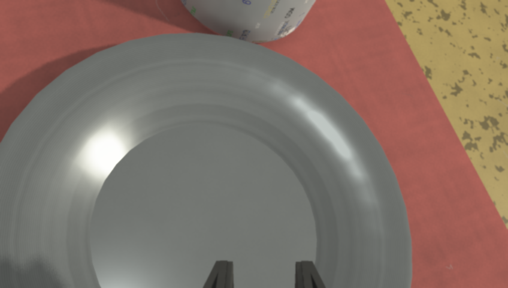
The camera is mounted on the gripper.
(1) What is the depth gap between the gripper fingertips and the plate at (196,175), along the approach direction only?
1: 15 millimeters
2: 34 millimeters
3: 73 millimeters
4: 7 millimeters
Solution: 3
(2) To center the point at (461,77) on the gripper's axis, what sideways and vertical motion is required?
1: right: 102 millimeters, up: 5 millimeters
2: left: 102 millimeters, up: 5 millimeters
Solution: 1
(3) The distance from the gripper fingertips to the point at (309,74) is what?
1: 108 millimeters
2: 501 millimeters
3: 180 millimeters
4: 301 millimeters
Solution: 1
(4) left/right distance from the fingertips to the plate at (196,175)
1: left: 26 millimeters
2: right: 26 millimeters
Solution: 1
